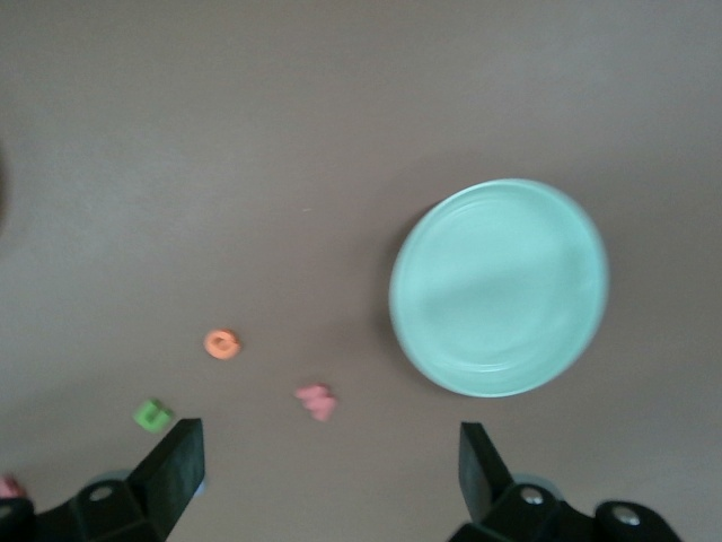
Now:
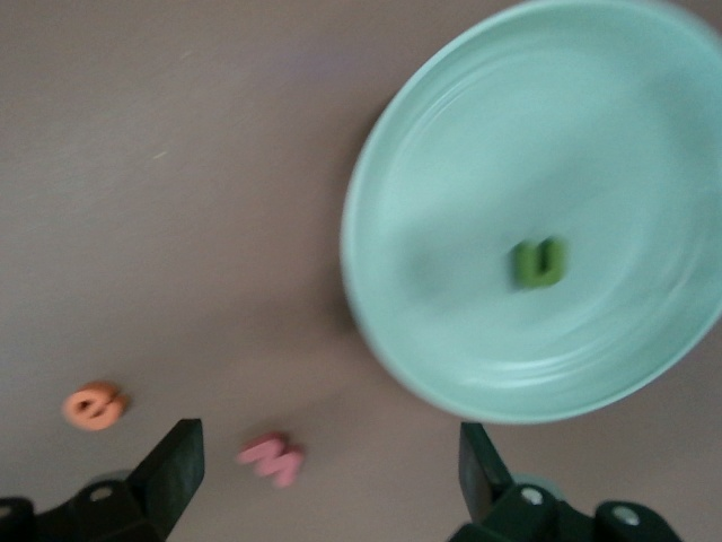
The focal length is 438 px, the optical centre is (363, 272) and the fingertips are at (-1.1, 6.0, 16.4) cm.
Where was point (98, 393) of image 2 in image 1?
[228, 335]
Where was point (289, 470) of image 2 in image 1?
[327, 408]
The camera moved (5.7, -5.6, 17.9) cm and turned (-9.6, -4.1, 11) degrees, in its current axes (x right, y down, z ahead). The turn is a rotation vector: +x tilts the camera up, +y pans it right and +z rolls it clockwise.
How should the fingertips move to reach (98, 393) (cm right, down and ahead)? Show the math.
Same point in image 1: (228, 335)
Lens distortion: small
Corrected for the turn = (228, 335) rotated by (9.6, 4.1, -11) degrees = (270, 282)
Shift in x = 270 - 98 = 172 px
Pixels from centre = 270 - 363 = -93 px
Depth = (focal length · move right - pixels from centre · move ahead) / shift = (438 · 5.7 - (-93) · 17.9) / 172 = (2496.6 - (-1664.7)) / 172 = 4161.3 / 172 = 24.2 cm
Right of the camera ≈ -14.8 cm
Down from the camera ≈ 6.8 cm
Offset = (right, down, depth) - fingertips = (-14.8, 6.8, 24.2) - (-1.1, 6.0, 16.4) = (-13.7, 0.8, 7.8) cm
Between the fingers? no
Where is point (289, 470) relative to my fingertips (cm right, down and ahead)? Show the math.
Same point in image 1: (327, 408)
Lens distortion: small
Corrected for the turn = (327, 408) rotated by (9.6, 4.1, -11) degrees = (378, 332)
Shift in y = 332 - 470 = -138 px
Pixels from centre = 332 - 272 = 60 px
Depth = (focal length · move down - pixels from centre · move ahead) / shift = (438 · (-5.6) - 60 · 17.9) / (-138) = (-2452.8 - 1074) / (-138) = -3526.8 / (-138) = 25.6 cm
Right of the camera = (x - centre x) · depth / focal length = (289 - 363) · 25.6 / 438 = -4.3 cm
Down from the camera = (y - centre y) · depth / focal length = (470 - 272) · 25.6 / 438 = 11.6 cm
Offset = (right, down, depth) - fingertips = (-4.3, 11.6, 25.6) - (-1.1, 6.0, 16.4) = (-3.2, 5.6, 9.2) cm
Between the fingers? no
